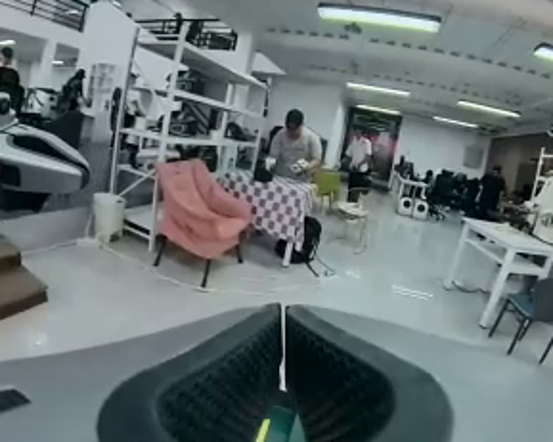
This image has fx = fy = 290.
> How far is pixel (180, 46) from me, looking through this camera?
2.38 m
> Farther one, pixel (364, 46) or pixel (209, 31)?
Pixel (209, 31)
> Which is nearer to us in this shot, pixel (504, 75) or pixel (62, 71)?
Pixel (504, 75)
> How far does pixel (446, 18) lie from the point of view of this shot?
2.82 m
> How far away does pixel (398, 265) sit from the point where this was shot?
3.93 m
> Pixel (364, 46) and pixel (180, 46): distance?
3.53 m
